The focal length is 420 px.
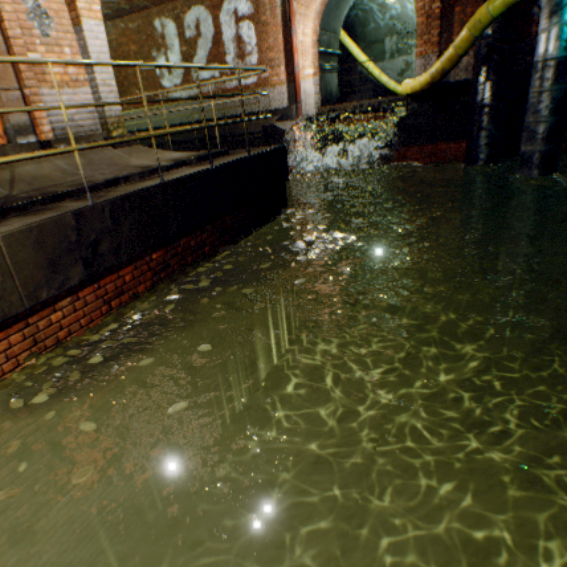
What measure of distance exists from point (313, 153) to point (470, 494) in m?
10.2

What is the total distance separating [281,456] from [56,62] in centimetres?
634

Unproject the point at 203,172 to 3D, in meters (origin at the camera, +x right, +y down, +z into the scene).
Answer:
(-1.19, -1.55, 6.31)

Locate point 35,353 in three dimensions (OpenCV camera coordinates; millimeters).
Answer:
(-2399, 678, 3856)

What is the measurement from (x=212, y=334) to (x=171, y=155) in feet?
11.2

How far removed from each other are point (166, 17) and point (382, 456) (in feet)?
53.9

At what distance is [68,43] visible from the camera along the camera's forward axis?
6.85 m

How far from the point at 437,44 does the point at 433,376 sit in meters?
9.60

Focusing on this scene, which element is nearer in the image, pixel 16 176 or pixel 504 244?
pixel 16 176

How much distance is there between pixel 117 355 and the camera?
15.9 feet

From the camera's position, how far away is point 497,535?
6.09m

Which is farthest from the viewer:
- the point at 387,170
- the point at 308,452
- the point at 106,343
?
the point at 387,170

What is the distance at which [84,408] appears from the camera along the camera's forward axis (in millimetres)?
4397

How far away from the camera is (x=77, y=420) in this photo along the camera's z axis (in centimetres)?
431

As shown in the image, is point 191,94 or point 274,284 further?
point 191,94

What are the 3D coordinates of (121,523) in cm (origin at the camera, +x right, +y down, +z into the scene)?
(-207, 307, 492)

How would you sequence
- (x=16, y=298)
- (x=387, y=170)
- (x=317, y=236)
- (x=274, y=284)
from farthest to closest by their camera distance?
1. (x=317, y=236)
2. (x=387, y=170)
3. (x=274, y=284)
4. (x=16, y=298)

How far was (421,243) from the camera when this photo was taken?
13358mm

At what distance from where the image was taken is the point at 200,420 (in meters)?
6.53

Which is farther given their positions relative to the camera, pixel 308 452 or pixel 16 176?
pixel 308 452

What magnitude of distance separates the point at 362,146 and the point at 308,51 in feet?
13.8

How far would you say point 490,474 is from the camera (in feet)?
23.0

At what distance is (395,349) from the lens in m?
10.8
